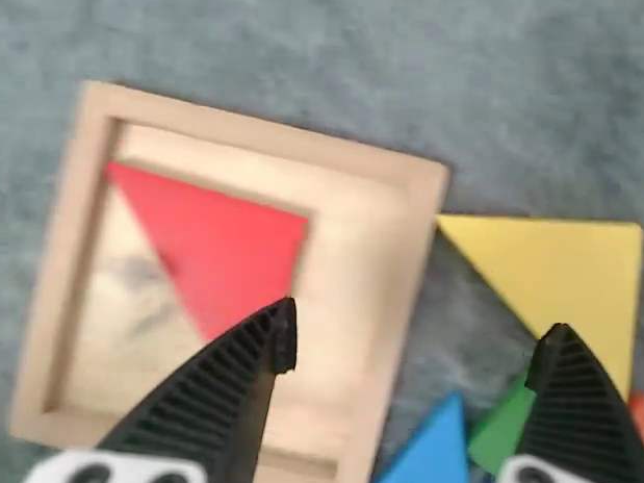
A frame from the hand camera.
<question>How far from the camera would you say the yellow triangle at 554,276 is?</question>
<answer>The estimated depth of the yellow triangle at 554,276 from the camera is 15.2 centimeters.</answer>
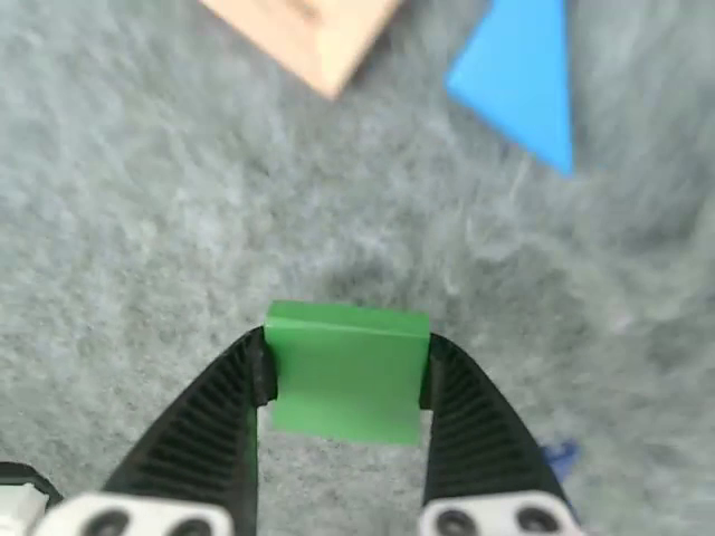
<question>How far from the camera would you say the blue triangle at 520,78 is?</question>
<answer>The estimated depth of the blue triangle at 520,78 from the camera is 10.3 centimeters.</answer>
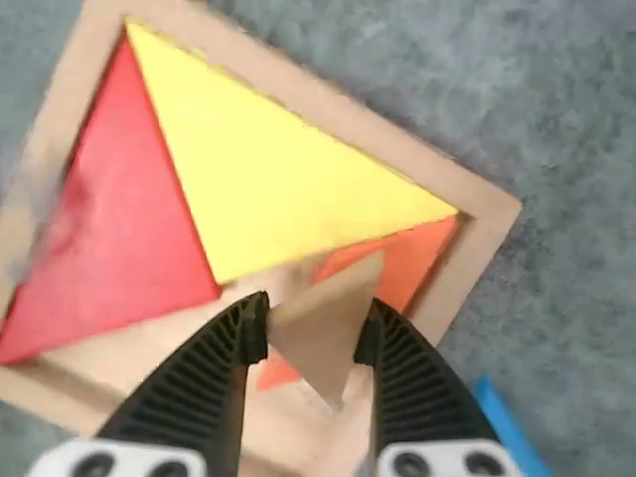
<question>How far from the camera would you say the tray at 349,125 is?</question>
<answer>The estimated depth of the tray at 349,125 from the camera is 11.5 centimeters.</answer>
